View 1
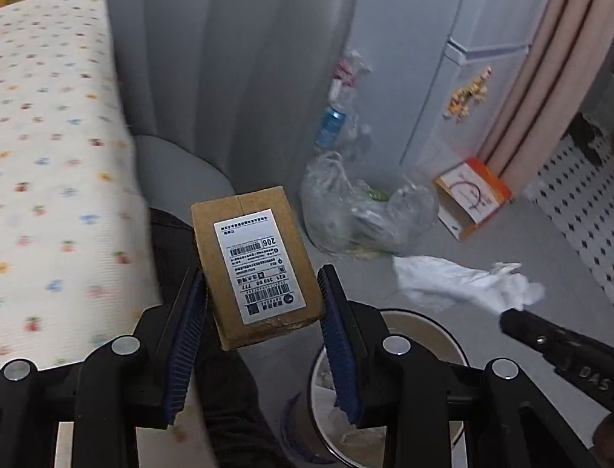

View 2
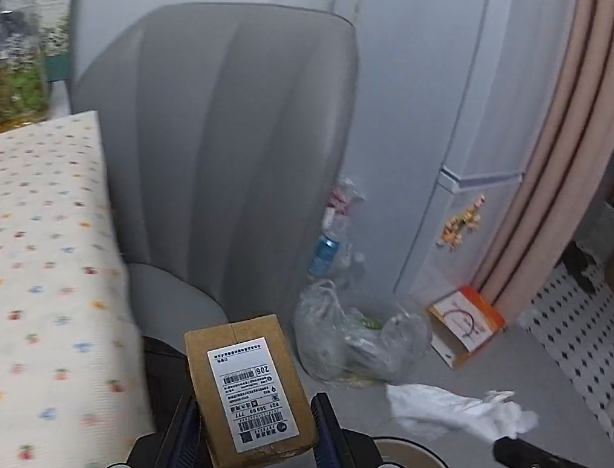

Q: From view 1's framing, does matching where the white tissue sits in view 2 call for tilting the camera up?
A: yes
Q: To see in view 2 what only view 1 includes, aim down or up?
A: down
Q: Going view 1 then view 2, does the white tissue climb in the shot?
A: no
